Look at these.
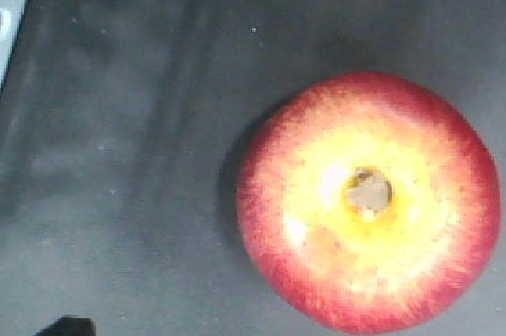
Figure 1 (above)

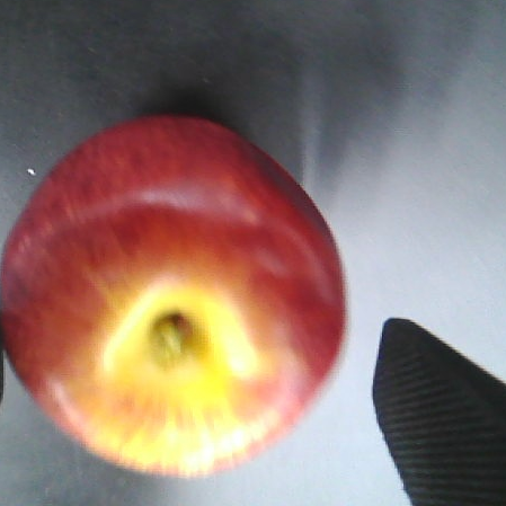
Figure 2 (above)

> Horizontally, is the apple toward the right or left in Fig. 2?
left
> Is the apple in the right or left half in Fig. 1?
right
